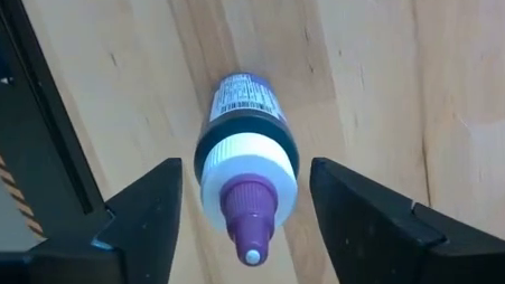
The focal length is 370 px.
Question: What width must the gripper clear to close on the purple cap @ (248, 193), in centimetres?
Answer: I'd put it at 1.1 centimetres.

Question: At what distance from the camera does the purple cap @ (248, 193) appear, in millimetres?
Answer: It's 89 millimetres away.

